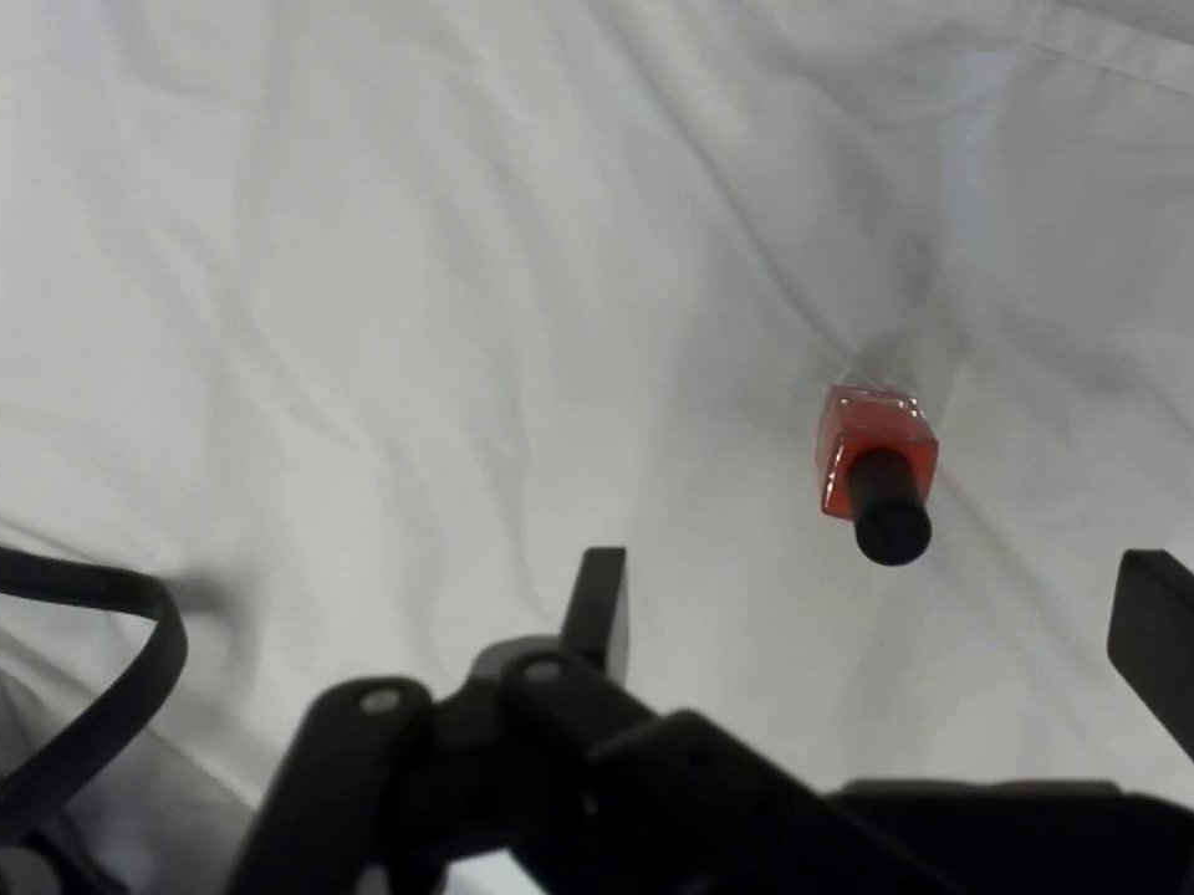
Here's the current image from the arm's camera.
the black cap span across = 0.6 in.
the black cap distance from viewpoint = 8.4 in.
